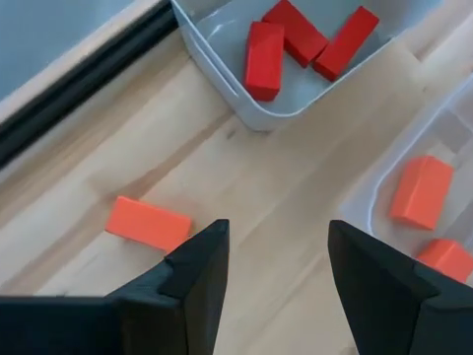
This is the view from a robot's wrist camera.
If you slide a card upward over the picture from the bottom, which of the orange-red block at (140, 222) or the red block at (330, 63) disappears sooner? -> the orange-red block
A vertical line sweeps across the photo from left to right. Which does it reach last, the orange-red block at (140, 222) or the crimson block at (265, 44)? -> the crimson block
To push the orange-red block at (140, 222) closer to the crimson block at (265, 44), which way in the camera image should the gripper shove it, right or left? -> right
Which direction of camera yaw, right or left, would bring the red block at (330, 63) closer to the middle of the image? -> right
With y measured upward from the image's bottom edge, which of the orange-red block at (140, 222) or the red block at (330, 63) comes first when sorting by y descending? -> the red block
